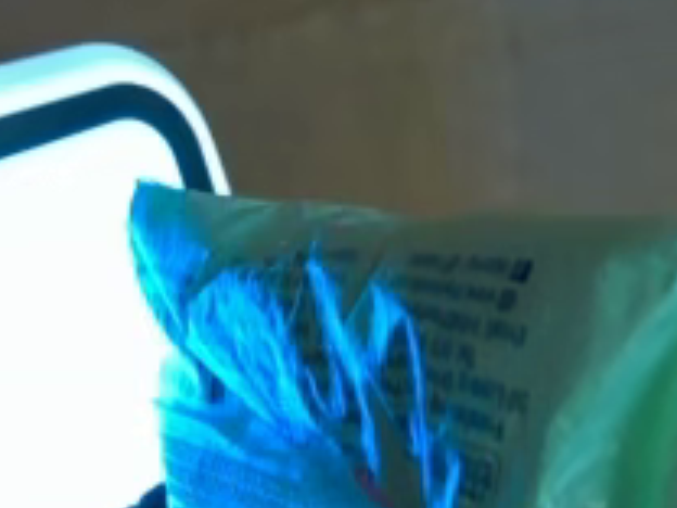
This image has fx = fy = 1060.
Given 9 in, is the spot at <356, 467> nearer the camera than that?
yes
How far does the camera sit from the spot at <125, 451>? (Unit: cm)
Looks like 17.7 cm.
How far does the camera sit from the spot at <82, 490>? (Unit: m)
About 0.171 m from the camera.
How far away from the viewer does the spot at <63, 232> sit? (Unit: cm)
Roughly 17.2 cm.
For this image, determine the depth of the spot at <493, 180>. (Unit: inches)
I'd say 9.9 in.
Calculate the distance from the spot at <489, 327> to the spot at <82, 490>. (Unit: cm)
roughly 10.4 cm
